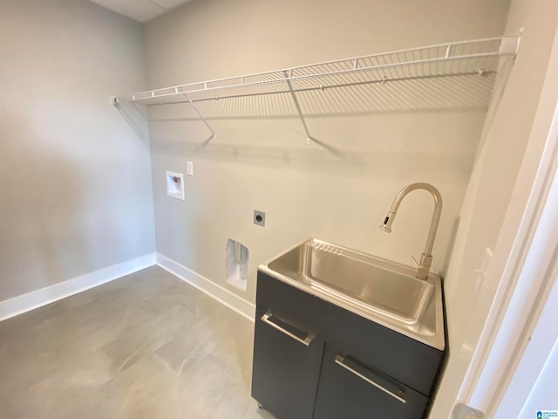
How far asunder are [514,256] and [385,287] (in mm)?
974

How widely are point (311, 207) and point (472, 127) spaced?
3.02 ft

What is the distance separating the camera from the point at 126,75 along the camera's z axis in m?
2.25

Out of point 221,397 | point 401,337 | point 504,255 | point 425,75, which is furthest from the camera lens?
point 221,397

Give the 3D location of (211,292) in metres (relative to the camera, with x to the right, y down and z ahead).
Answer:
(-0.70, 0.87, 2.39)

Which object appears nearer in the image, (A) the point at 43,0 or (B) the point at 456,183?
(B) the point at 456,183

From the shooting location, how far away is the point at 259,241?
192cm

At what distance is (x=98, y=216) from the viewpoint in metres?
2.31

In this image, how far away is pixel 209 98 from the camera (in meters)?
1.87

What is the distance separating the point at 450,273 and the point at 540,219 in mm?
812

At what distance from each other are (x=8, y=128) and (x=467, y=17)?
2.93 metres

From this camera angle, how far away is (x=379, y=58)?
1204 millimetres

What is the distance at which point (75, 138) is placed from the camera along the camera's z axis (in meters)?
2.03

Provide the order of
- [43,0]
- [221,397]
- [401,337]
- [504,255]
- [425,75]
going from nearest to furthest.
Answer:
[504,255] < [401,337] < [425,75] < [221,397] < [43,0]

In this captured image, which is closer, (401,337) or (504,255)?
(504,255)

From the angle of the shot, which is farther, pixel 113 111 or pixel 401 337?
pixel 113 111

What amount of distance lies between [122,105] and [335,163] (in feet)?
7.18

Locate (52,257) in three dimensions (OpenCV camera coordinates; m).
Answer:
(-2.06, 0.44, 2.10)

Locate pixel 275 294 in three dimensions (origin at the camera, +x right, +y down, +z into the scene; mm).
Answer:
(-15, 418, 1132)

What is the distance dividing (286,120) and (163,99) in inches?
56.7

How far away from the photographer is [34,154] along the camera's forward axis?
1848mm

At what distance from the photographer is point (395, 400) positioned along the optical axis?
853 mm

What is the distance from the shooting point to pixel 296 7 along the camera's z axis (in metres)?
1.39
